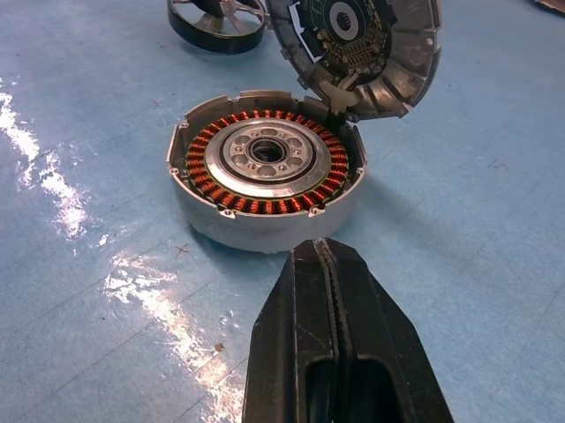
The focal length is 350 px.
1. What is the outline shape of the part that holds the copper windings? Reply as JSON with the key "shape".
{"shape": "round"}
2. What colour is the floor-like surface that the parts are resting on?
Light blue
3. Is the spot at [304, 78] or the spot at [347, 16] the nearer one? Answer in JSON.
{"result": "spot at [347, 16]"}
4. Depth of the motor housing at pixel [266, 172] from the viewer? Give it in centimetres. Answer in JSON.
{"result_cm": 17}
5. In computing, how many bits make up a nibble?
Four bits
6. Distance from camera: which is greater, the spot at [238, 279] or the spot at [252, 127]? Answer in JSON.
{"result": "spot at [252, 127]"}
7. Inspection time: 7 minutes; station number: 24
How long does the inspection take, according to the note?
The inspection takes 7 minutes.
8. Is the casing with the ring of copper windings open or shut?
Open
